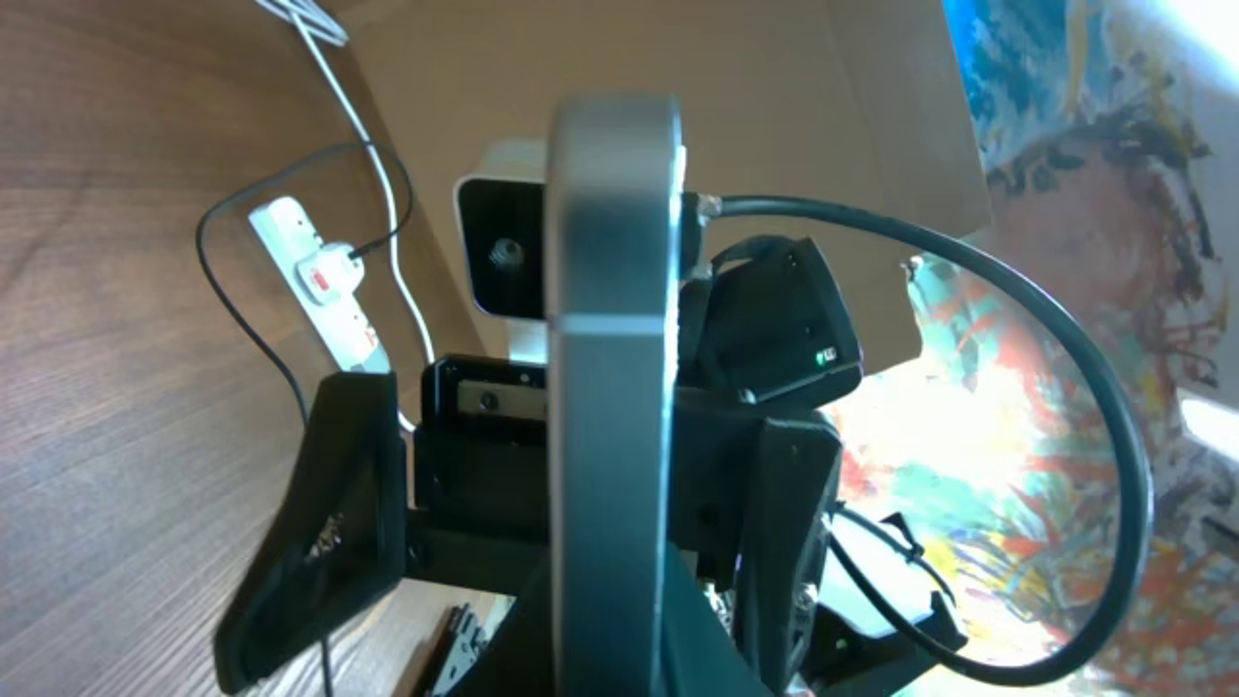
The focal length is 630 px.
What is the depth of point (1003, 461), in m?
2.448
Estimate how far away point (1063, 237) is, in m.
2.192
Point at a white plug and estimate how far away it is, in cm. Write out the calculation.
Location: (330, 272)
Edge pixels: (305, 290), (352, 260)
Size in pixels = sqrt((352 - 305)^2 + (290 - 260)^2) = 56 px
Real size ≈ 5.2 cm
Distance from the camera = focal length * real size / size in pixels = 630 * 5.2 / 56 = 58.5 cm
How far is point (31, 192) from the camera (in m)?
0.397
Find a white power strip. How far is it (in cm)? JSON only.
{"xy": [281, 223], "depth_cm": 58.6}
